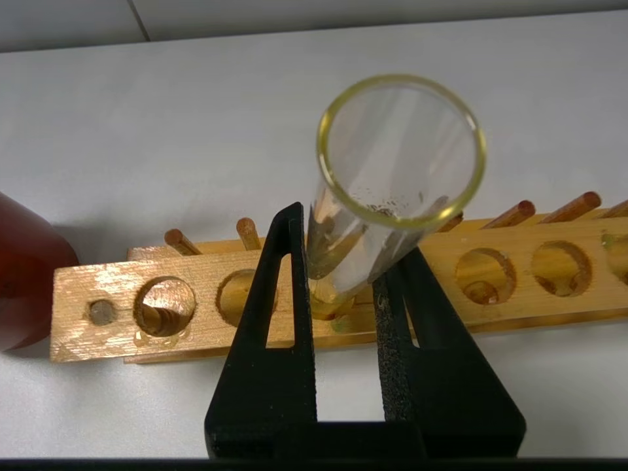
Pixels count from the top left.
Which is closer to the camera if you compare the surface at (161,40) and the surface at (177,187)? the surface at (177,187)
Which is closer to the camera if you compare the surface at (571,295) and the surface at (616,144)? the surface at (571,295)
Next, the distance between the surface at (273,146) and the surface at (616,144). approx. 8.7 inches
